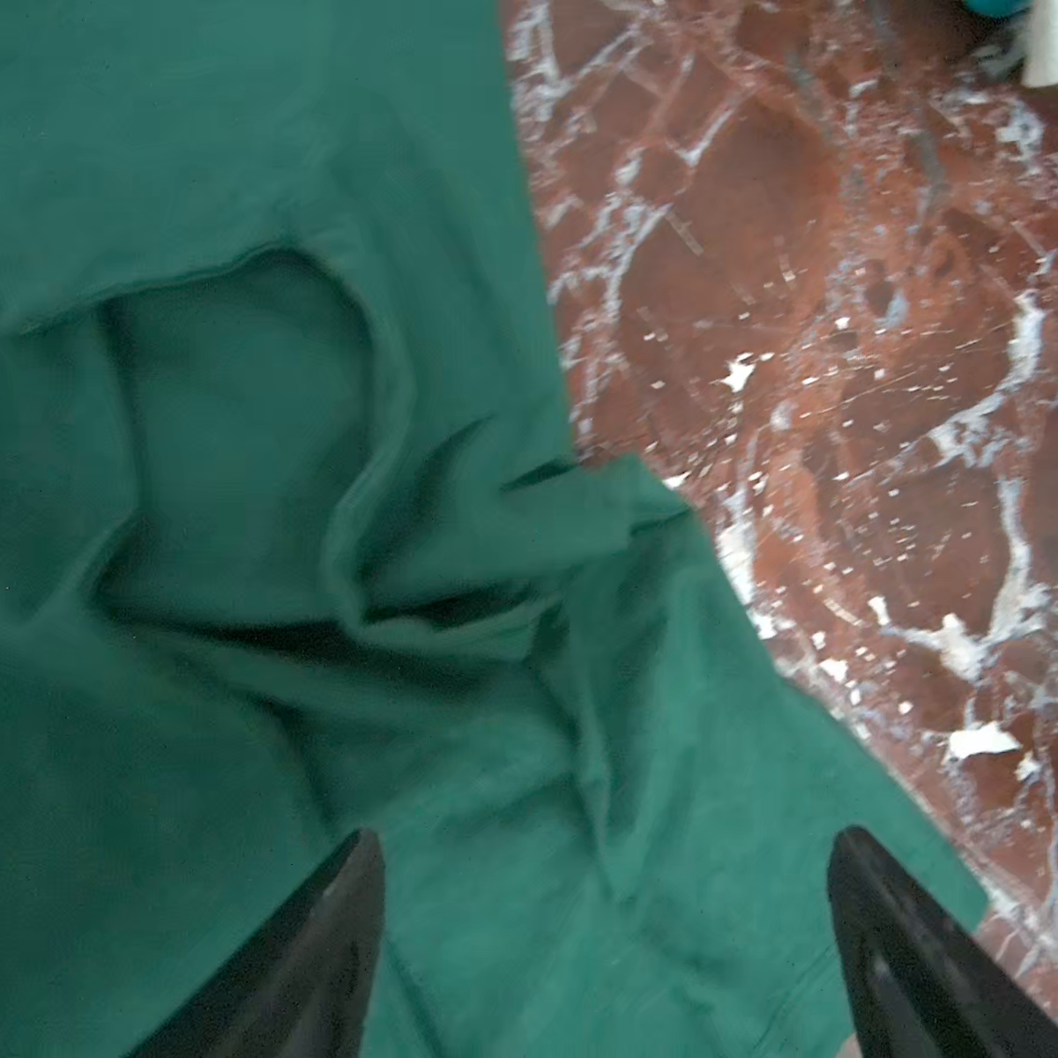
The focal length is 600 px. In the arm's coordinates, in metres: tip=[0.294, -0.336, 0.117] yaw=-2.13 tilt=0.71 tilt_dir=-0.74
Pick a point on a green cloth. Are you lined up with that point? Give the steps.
Green cloth: at (215, 585)
Spot straight below the gripper: (554, 771)
Error right in the image: about -0.110 m
Error up in the image: about 0.055 m
Image right, in the arm's axes = (cos(yaw), sin(yaw)) = (cos(-2.13), sin(-2.13)) = (-0.531, -0.848)
Image up, in the arm's axes = (-sin(yaw), cos(yaw)) = (0.848, -0.531)
Move = error right * image right + error up * image up = -0.110 * (-0.531, -0.848) + 0.055 * (0.848, -0.531) = (0.105, 0.064) m
New position = tip + move = (0.294, -0.336) + (0.105, 0.064) = (0.399, -0.272) m
Distance to move = sqrt(0.105^2 + 0.064^2) = 0.123 m
Lined up (within 0.02 m)? 0.123 >= 0.02, so no
